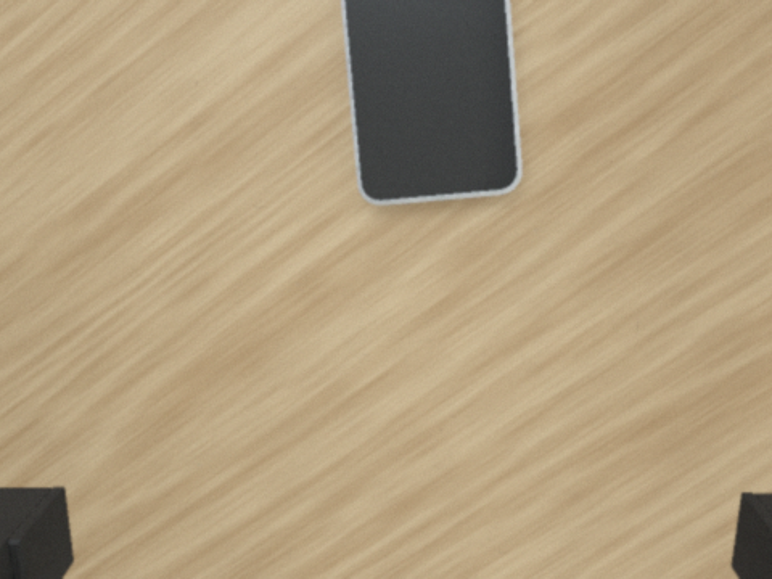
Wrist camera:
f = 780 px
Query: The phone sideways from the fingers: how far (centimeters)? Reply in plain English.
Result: Around 1.1 centimetres right.
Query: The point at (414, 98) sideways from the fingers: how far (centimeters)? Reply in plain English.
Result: Around 0.4 centimetres right.
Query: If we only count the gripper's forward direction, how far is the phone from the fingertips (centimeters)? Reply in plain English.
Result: Still 24.1 centimetres.
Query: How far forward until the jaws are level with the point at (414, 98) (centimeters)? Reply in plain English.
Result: Still 24.2 centimetres.
